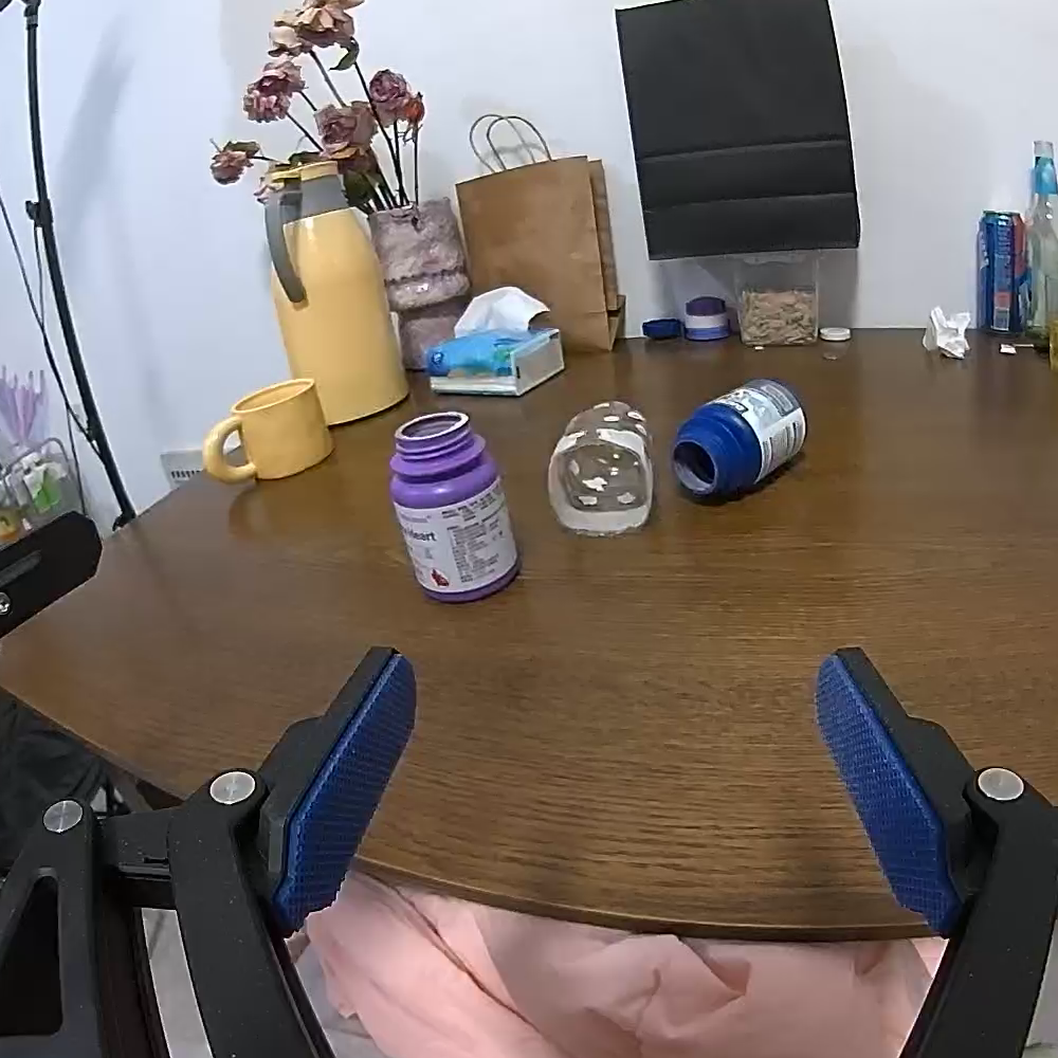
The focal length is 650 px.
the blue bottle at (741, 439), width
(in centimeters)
roughly 6.3cm
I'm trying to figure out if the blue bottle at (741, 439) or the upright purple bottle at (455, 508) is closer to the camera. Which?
the upright purple bottle
